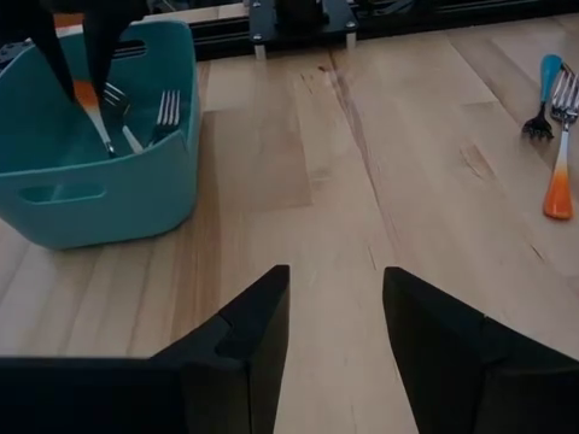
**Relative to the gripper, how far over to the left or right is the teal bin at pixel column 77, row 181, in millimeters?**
About 140 millimeters left, I think.

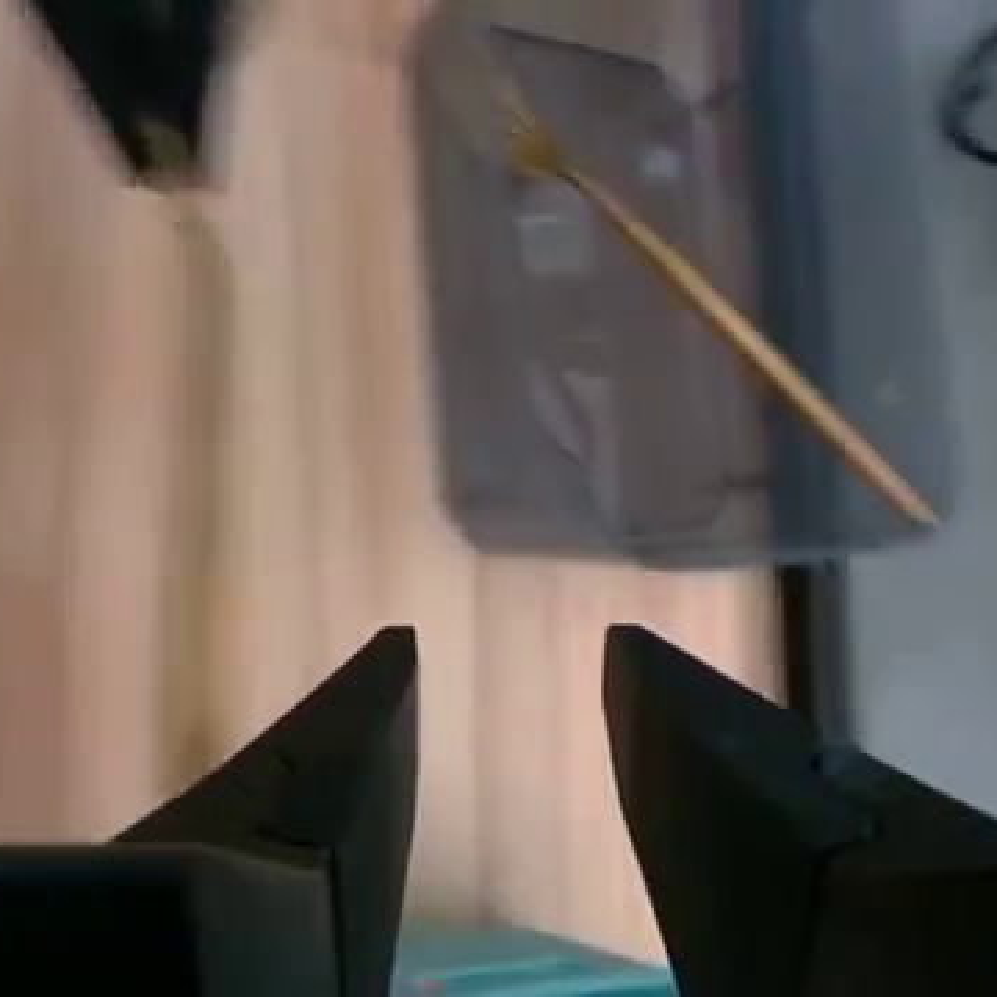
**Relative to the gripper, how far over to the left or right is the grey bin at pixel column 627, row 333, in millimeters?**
About 55 millimeters right, I think.

